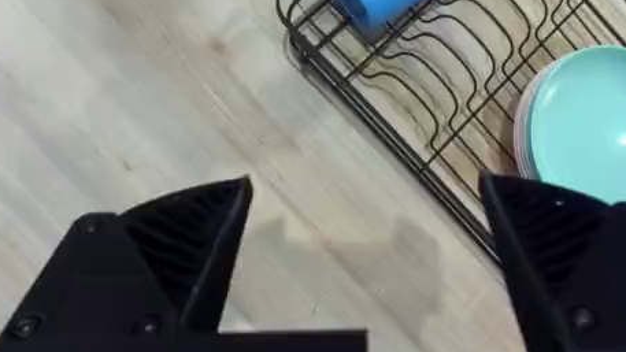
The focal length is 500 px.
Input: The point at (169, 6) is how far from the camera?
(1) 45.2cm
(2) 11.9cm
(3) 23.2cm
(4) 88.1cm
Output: (1) 45.2cm
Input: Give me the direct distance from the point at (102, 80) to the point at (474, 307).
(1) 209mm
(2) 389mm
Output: (2) 389mm
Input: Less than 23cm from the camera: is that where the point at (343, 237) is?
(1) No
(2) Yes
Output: (1) No
